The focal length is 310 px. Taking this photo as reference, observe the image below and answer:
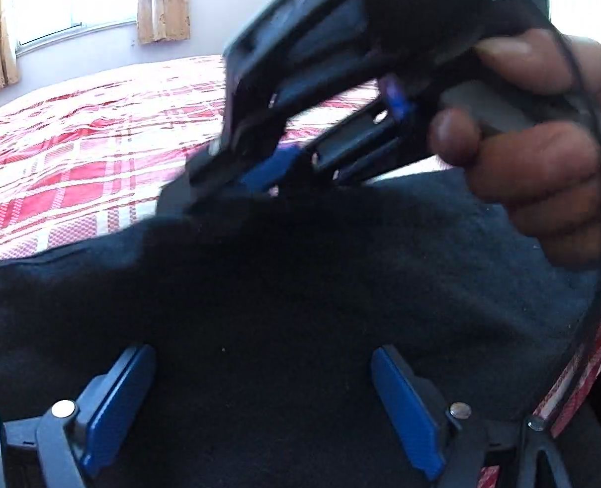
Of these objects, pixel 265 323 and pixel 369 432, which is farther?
pixel 265 323

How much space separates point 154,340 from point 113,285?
27mm

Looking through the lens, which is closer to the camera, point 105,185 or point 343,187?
point 343,187

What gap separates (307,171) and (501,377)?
5.15 inches

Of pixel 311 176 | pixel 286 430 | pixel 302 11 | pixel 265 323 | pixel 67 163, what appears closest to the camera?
pixel 302 11

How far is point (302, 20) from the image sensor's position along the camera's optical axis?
63 millimetres

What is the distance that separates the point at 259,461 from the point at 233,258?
0.266ft

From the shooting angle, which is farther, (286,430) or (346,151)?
(346,151)

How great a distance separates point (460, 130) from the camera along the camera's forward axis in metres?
0.074

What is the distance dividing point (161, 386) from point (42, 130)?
0.442m

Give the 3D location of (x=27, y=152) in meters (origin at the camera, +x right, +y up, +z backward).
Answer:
(-0.310, 0.116, -0.234)

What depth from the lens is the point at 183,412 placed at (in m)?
0.087

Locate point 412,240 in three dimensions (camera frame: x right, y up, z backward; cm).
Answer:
(6.0, 0.2, -15.5)

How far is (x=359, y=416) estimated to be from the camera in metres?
0.093

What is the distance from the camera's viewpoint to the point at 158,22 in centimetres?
144.3

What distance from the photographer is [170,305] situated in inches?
4.29

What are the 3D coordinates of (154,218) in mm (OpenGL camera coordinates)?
(-62, 12, -119)

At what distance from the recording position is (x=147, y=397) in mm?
88

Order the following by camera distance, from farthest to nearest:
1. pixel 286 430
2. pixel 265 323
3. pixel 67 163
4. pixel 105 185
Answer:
pixel 67 163, pixel 105 185, pixel 265 323, pixel 286 430

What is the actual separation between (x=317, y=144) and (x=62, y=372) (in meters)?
0.146

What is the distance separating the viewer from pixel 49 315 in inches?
3.47

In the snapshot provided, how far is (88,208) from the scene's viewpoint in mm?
156

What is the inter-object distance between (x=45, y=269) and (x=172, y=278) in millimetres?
60
